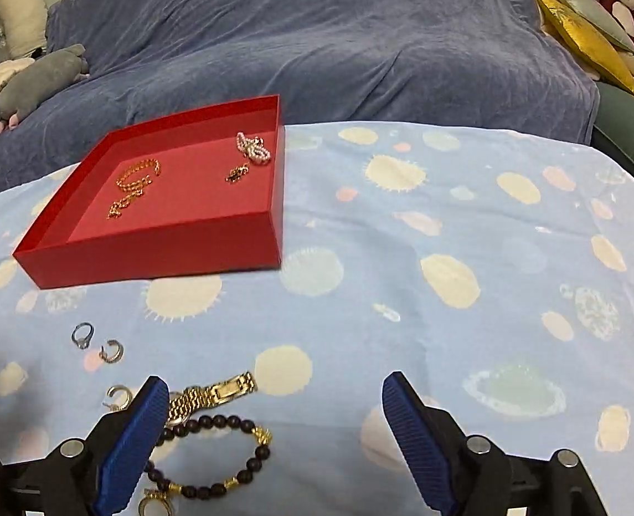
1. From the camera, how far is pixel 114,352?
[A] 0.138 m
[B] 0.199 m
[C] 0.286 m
[B] 0.199 m
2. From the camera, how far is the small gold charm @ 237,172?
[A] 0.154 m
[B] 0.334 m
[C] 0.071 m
[B] 0.334 m
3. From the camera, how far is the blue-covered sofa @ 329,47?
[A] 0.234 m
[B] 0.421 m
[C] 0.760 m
[C] 0.760 m
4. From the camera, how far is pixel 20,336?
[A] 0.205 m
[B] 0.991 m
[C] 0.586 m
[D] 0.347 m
[A] 0.205 m
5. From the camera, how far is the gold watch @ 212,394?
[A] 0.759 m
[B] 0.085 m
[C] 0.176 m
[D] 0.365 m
[C] 0.176 m
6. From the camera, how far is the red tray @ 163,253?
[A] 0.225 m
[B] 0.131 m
[A] 0.225 m
